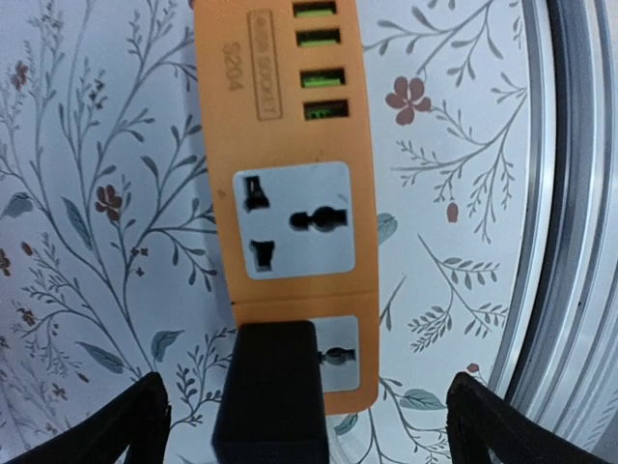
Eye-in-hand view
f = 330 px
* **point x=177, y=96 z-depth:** 116 mm
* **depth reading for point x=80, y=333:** 144 mm
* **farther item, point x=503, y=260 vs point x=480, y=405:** point x=503, y=260
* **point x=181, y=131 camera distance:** 119 mm
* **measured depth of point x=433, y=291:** 136 mm
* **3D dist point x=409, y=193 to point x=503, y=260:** 58 mm
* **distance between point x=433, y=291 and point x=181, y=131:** 125 mm
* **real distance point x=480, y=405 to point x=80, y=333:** 185 mm
